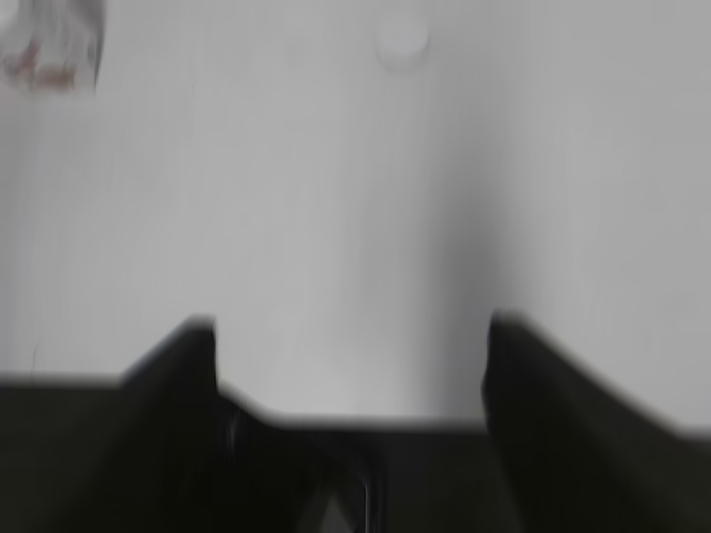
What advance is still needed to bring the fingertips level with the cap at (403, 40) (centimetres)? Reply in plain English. 33.0cm in the pointing direction.
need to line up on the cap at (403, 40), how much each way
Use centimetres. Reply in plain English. Translate 4.4cm right and 4.4cm up.
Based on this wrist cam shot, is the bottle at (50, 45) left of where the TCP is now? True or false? true
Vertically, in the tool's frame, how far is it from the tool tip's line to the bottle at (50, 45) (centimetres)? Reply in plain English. Estimate: 4.3cm up.
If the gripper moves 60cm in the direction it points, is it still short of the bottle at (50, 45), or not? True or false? false
